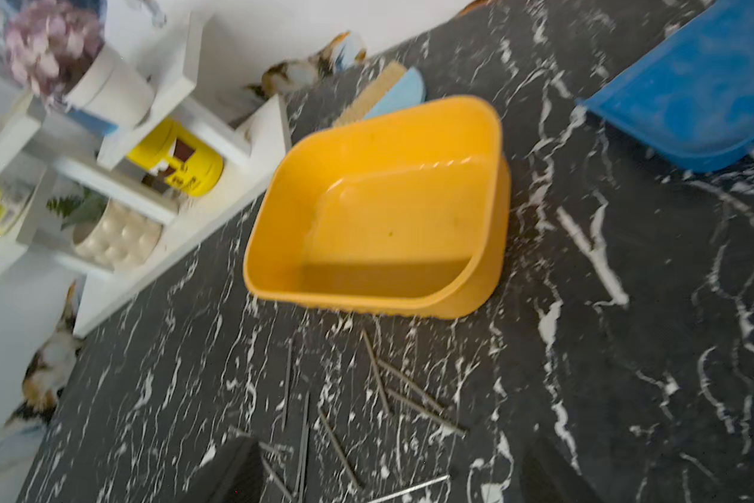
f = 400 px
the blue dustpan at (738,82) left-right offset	right 0.232m
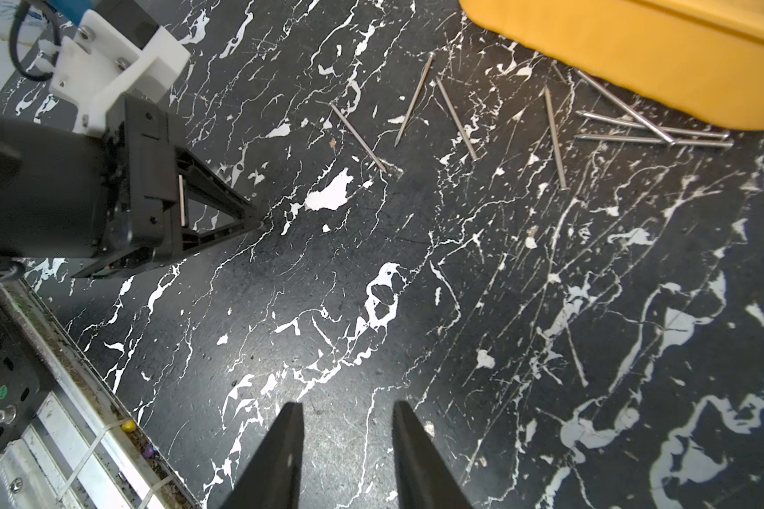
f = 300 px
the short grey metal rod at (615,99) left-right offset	right 0.169m
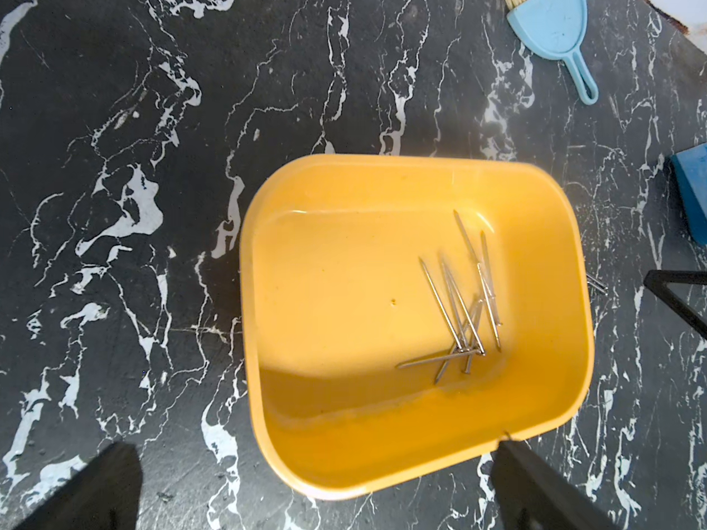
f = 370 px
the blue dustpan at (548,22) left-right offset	right 0.229m
